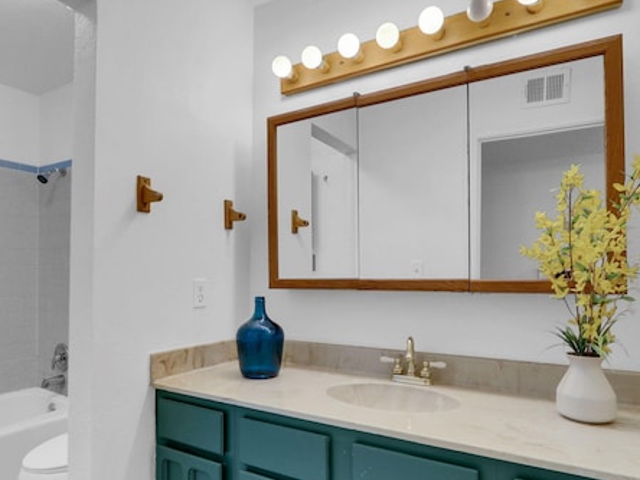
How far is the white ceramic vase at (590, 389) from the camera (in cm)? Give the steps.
Edge pixels: (586, 355), (586, 423)
Actual span ~ 16.8 cm
Apparent span = 423 - 355 = 68 px
Focal length ~ 430 px
Distance from the camera = focal length * actual span / apparent span = 430 * 16.8 / 68 = 106.2 cm
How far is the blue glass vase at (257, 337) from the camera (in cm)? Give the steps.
Edge pixels: (260, 295), (260, 379)
Actual span ~ 30.1 cm
Apparent span = 379 - 295 = 84 px
Distance from the camera = focal length * actual span / apparent span = 430 * 30.1 / 84 = 154.1 cm
